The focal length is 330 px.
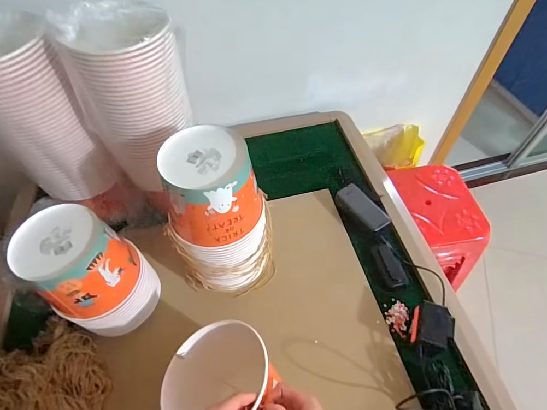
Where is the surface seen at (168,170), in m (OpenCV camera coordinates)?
(-0.147, -0.049, 0.462)

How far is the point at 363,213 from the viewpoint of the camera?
75.5 cm

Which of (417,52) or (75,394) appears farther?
(417,52)

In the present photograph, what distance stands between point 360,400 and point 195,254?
1.197 feet

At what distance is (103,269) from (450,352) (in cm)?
58.2

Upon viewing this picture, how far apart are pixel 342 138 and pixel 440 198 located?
0.352 metres

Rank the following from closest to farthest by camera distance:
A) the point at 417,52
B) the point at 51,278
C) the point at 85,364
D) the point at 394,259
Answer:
the point at 51,278 < the point at 85,364 < the point at 394,259 < the point at 417,52

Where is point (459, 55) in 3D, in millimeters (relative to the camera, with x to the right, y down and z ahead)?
(614, -493, 1105)

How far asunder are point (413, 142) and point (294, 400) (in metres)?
1.096

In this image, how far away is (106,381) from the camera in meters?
0.583

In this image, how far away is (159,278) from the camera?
69.1cm

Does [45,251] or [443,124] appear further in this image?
[443,124]

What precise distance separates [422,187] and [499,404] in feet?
2.097

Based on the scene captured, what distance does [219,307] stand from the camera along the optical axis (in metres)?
0.674

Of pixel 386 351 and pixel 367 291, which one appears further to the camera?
pixel 367 291

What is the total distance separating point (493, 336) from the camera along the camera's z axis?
1321 millimetres

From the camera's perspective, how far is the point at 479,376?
58.0 cm

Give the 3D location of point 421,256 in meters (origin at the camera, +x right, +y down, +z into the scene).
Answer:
(0.323, 0.113, 0.727)

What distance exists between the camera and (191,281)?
695 mm

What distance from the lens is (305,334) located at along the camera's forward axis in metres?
0.641

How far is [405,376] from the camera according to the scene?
1.940ft

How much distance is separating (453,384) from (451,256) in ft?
2.007

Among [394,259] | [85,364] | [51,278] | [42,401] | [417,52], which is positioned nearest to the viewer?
[51,278]
